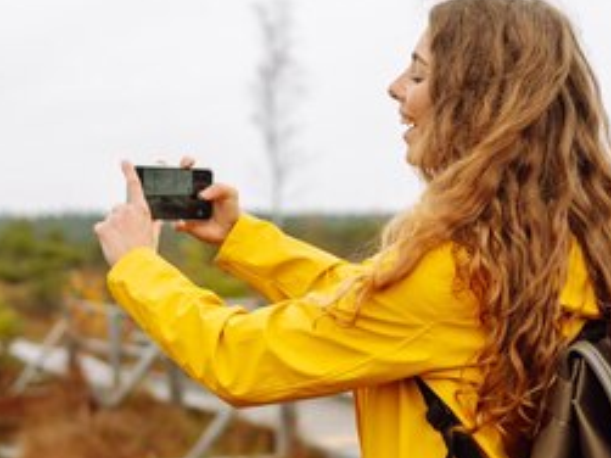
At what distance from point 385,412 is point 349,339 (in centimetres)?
17

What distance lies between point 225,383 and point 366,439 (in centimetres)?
25

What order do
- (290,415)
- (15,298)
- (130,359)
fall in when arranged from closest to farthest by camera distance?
(290,415)
(130,359)
(15,298)

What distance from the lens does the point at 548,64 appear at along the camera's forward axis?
1.70 meters

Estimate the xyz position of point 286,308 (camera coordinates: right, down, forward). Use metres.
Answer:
(-0.03, 0.11, 1.65)

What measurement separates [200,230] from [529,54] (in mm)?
642

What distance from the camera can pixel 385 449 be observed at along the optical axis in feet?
5.63

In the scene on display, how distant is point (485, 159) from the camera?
164 cm

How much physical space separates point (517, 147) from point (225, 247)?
0.58 meters

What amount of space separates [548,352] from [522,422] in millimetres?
128

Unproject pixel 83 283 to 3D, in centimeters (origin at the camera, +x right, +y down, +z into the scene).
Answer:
(-342, 85, 1788)

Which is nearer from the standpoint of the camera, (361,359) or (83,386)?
(361,359)

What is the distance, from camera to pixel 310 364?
5.33ft

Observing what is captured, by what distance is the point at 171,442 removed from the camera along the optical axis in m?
11.2

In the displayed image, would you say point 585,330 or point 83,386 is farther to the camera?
point 83,386

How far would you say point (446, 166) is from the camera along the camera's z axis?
172 centimetres

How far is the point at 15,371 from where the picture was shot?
16585 millimetres

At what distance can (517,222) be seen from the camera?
1.63 metres

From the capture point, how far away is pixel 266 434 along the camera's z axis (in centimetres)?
1078

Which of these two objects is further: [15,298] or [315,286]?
[15,298]

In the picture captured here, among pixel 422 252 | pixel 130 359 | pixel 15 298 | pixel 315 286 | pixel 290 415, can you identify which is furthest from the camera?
pixel 15 298

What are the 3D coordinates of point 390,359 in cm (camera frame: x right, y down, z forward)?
(12, 18, 161)

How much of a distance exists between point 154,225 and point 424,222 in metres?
0.49
